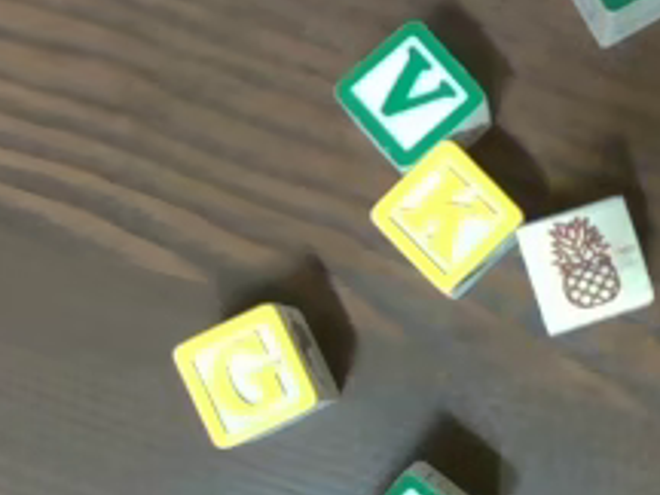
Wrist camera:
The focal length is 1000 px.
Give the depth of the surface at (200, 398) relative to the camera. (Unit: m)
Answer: 0.273
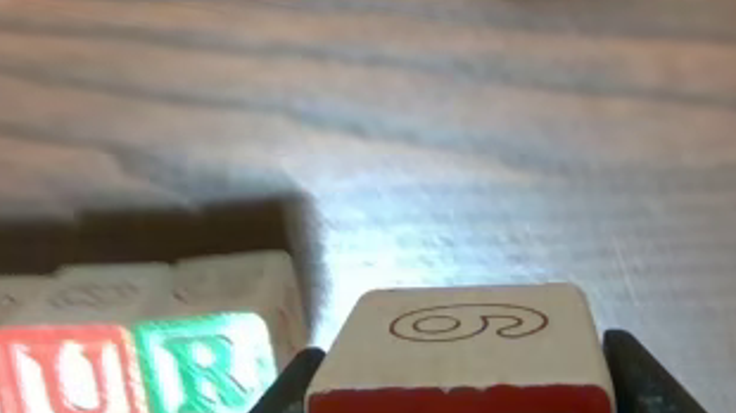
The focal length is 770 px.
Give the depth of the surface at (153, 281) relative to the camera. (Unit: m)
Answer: 0.195
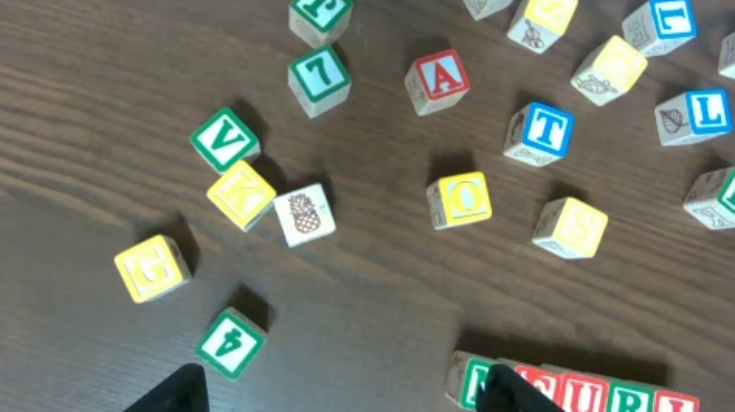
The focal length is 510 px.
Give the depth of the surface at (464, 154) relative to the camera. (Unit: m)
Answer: 0.351
